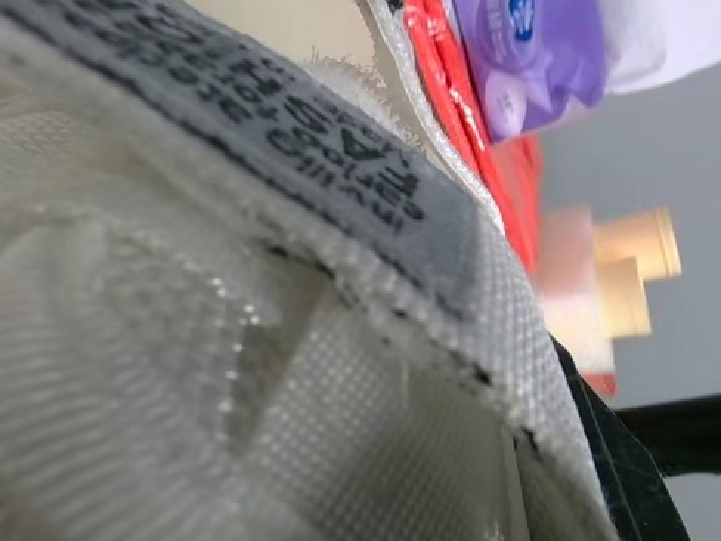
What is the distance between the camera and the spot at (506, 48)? approximately 30.8cm
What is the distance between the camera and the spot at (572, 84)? approximately 32.7cm
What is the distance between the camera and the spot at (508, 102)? approximately 32.1cm
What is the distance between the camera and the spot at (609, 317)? approximately 42.0cm
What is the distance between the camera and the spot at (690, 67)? approximately 33.6cm
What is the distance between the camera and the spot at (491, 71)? approximately 31.7cm
